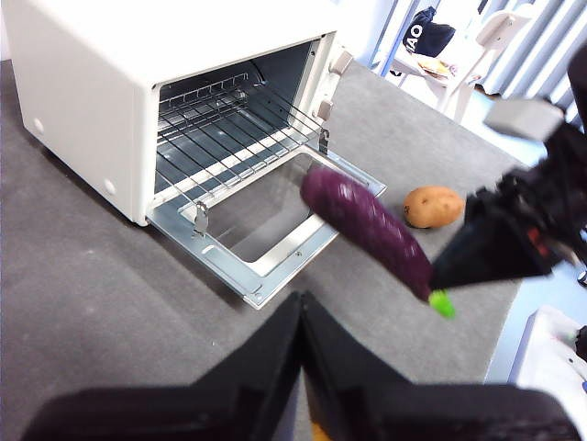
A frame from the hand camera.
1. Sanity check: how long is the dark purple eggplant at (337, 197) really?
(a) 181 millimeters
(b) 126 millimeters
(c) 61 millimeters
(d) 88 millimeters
(b)
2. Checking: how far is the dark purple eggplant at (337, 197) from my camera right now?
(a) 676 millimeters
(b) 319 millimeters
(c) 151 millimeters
(b)
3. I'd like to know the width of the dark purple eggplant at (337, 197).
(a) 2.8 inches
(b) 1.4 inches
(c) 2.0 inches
(b)
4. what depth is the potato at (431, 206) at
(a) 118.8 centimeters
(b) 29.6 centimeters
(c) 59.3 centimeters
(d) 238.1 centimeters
(c)
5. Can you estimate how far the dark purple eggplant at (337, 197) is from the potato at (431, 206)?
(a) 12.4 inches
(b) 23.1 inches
(a)
